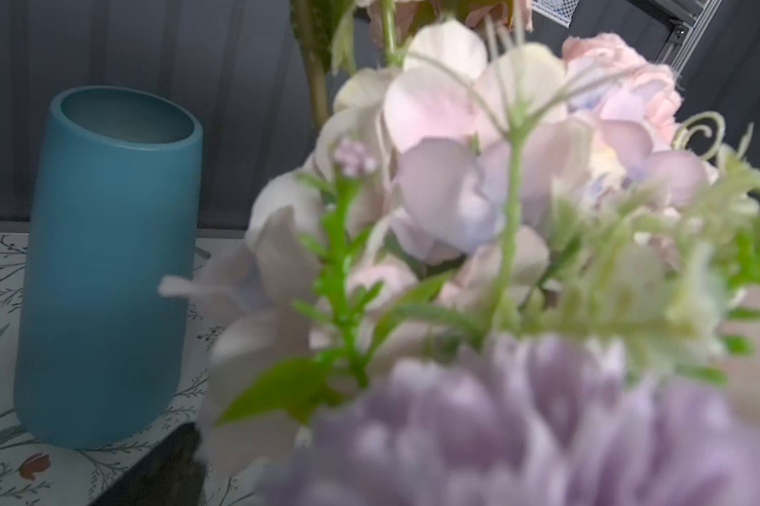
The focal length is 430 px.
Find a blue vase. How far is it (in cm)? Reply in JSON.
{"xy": [114, 208], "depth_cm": 22.5}
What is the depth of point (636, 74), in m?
0.12
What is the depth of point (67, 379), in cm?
26.2
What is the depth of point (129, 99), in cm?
26.2
